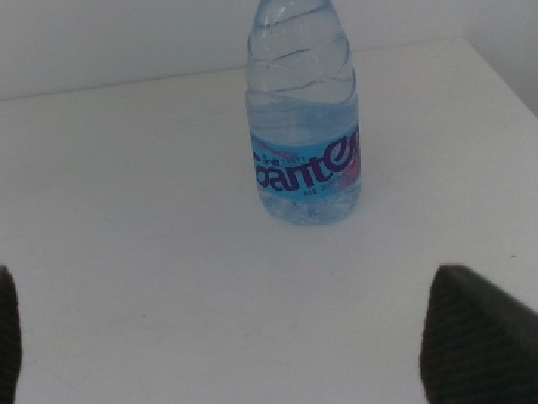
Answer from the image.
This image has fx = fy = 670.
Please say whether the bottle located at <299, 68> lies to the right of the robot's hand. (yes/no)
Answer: yes
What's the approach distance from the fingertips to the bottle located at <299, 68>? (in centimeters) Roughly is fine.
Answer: 26
